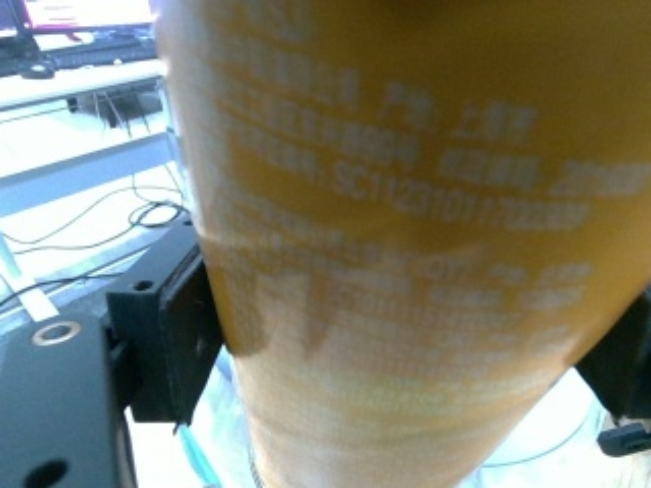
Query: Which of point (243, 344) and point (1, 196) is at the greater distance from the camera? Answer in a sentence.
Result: Point (1, 196), it's more distant.
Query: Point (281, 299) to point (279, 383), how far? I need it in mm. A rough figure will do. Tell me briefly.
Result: Roughly 21 mm.
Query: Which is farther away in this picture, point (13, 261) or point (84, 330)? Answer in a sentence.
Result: Point (13, 261) is further away.
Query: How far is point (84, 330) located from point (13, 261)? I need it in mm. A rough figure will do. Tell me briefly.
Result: Looks like 1972 mm.
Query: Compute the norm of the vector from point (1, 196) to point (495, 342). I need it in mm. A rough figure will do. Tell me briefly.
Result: Just about 1950 mm.
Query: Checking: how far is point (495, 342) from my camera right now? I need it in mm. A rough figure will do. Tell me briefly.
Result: About 60 mm from the camera.
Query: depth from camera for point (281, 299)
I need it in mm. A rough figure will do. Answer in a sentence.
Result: I'd say 64 mm.
